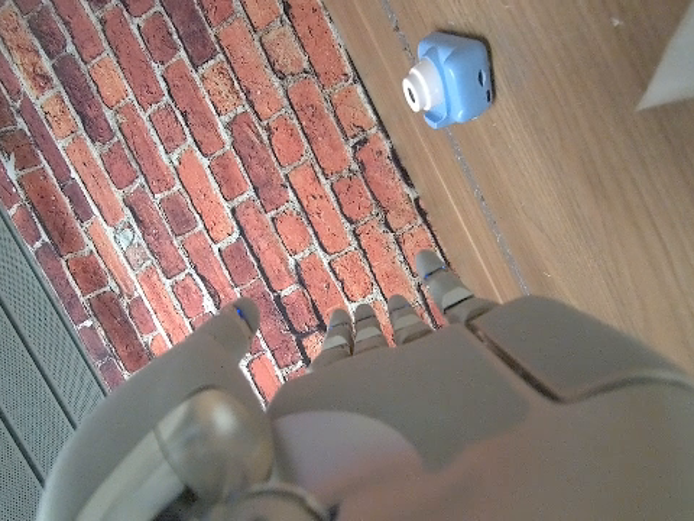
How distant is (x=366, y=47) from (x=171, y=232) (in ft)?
1.647

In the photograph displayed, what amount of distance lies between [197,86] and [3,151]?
0.470 m

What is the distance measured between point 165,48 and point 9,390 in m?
1.315

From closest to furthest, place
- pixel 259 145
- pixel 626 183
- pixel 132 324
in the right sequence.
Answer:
pixel 626 183
pixel 259 145
pixel 132 324

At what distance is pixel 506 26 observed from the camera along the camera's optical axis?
0.218 metres

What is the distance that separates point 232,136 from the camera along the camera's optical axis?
25.04 inches

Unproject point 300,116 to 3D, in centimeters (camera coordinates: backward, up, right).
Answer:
(-63.2, 25.9, -9.6)

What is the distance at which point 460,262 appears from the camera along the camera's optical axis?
1.966 feet

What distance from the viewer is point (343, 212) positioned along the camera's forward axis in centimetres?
65.1

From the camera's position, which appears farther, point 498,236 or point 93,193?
point 93,193

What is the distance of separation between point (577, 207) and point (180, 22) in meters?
0.734

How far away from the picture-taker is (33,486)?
1021mm

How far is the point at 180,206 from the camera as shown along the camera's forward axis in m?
0.656

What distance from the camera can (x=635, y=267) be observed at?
217 mm

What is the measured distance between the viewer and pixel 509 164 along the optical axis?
29.3 centimetres

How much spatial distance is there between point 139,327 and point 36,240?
28.4cm

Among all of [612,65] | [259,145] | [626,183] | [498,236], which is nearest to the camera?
[612,65]

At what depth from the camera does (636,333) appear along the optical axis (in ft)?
0.805

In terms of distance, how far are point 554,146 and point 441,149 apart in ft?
0.649

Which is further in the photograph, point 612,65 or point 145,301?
point 145,301

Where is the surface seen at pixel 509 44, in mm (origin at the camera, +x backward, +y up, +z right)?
(-223, 129, 104)

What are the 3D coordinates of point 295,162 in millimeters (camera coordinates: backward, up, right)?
(-641, 179, -106)

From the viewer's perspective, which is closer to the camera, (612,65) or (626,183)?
(612,65)
